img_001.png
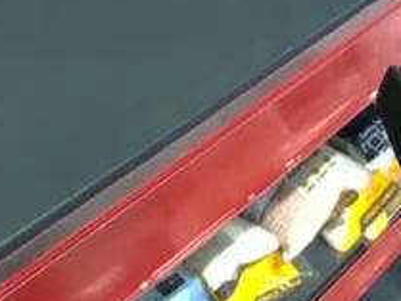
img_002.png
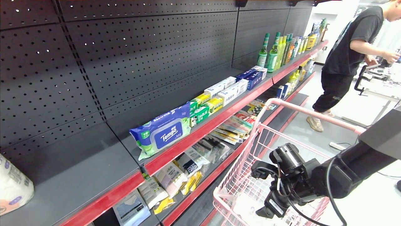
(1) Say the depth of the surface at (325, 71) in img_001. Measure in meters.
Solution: 0.308
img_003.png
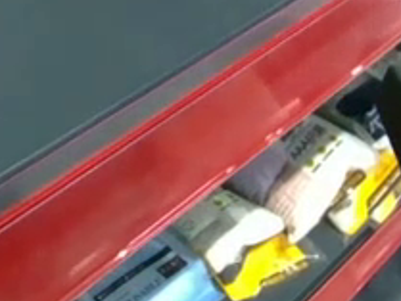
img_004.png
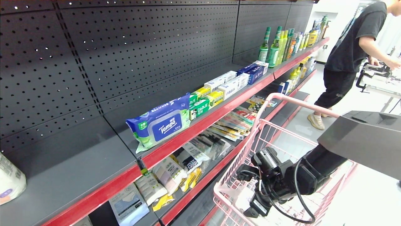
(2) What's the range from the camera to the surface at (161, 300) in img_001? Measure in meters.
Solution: 0.620
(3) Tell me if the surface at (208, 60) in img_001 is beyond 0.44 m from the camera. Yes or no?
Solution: No.
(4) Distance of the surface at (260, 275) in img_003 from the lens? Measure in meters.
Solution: 0.663
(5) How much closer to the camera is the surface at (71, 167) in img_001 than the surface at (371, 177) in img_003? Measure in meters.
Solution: 0.476
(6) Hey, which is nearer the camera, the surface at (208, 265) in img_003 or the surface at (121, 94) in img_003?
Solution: surface at (121, 94) in img_003
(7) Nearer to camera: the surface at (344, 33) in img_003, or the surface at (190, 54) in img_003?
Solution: surface at (190, 54) in img_003
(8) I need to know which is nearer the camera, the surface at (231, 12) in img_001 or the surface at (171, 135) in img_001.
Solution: surface at (171, 135) in img_001
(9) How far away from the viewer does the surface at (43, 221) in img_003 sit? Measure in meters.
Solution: 0.193
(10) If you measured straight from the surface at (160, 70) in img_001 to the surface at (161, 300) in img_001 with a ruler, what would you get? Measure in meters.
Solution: 0.390
